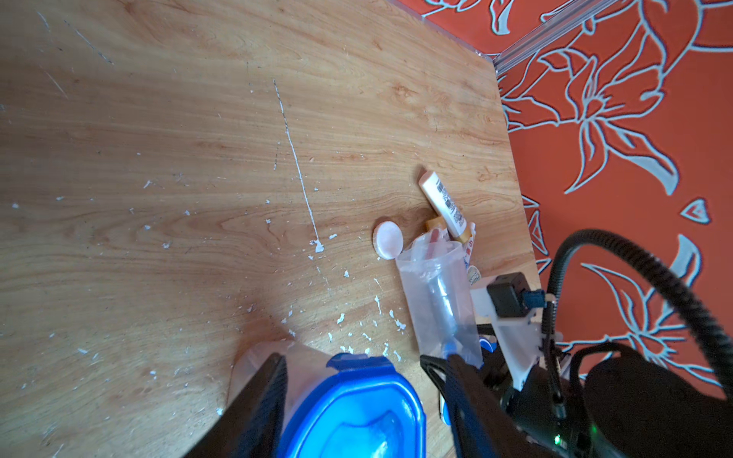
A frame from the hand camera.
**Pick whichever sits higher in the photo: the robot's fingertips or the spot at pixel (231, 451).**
In the photo, the robot's fingertips appear higher than the spot at pixel (231, 451).

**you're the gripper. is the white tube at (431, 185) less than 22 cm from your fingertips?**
No.

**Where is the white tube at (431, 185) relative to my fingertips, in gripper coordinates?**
Move 9.0 cm to the right, 3.7 cm down and 29.6 cm forward.

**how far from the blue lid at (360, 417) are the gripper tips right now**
Looks like 3.9 cm.

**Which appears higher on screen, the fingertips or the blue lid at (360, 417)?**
The fingertips are higher in the image.

